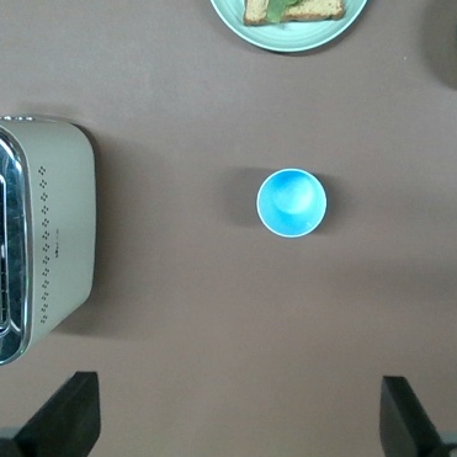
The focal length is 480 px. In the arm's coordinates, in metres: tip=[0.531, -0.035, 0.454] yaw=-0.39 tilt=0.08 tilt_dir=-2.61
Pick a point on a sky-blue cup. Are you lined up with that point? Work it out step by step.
Sky-blue cup: pixel (290, 197)
Where the gripper would land: (281, 217)
Error right in the picture ≈ 0.011 m
Error up in the picture ≈ 0.022 m
Picture right, in the arm's axes = (cos(yaw), sin(yaw)) = (cos(-0.39), sin(-0.39)) = (0.925, -0.380)
Picture up, in the arm's axes = (-sin(yaw), cos(yaw)) = (0.380, 0.925)
Move = error right · picture right + error up · picture up = 0.011 · (0.925, -0.380) + 0.022 · (0.380, 0.925) = (0.019, 0.016) m
New position = tip + move = (0.531, -0.035) + (0.019, 0.016) = (0.550, -0.019) m
Distance to move = √(0.019² + 0.016²) = 0.025 m
Lined up (within 0.02 m)? 0.025 ≥ 0.02, so no
